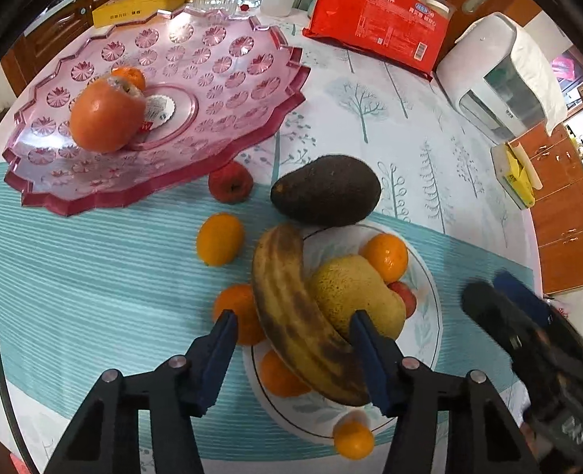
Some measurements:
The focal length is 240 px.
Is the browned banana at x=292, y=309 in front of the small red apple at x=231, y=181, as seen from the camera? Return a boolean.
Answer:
True
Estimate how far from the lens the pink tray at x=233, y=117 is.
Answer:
182 millimeters
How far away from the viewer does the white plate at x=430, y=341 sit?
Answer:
204 millimeters
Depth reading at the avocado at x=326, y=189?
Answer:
164 millimeters
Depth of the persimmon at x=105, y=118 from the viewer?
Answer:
128 millimeters
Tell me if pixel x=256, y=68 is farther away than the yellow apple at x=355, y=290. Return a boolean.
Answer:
True
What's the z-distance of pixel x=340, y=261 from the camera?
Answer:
149 millimeters
